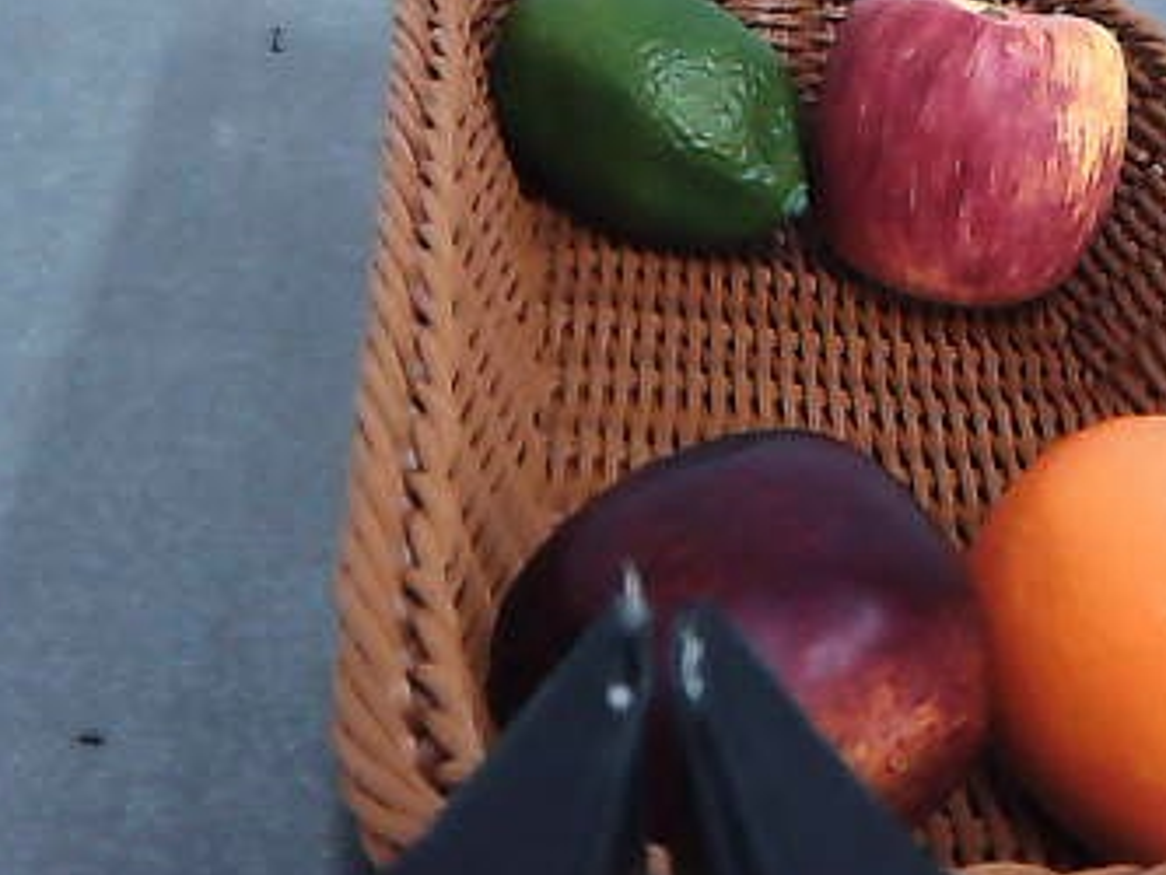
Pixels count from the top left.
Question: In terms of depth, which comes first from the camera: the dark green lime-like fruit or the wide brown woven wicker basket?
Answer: wide brown woven wicker basket

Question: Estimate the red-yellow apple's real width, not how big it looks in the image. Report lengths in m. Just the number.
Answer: 0.067

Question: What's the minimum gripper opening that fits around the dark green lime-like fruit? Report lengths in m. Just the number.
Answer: 0.081

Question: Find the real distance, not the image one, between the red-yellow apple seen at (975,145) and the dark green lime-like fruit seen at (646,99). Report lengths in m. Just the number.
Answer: 0.072

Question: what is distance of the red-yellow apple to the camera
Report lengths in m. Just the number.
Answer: 0.338

